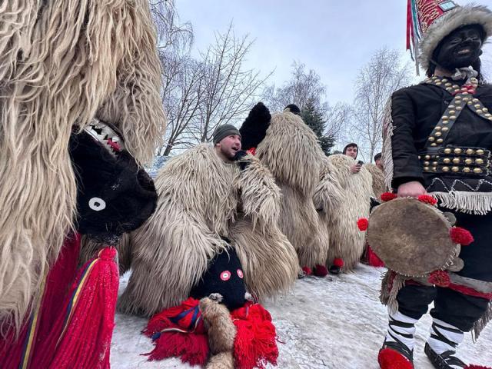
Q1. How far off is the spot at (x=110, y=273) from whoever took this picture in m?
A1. Around 0.719 metres.

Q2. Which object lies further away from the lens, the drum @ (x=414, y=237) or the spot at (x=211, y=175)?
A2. Farther: the spot at (x=211, y=175)

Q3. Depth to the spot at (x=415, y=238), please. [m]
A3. Somewhere near 1.045 metres.

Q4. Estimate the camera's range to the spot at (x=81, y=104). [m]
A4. It's roughly 0.621 metres from the lens.

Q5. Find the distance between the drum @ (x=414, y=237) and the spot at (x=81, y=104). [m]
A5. Just about 1.036 metres.

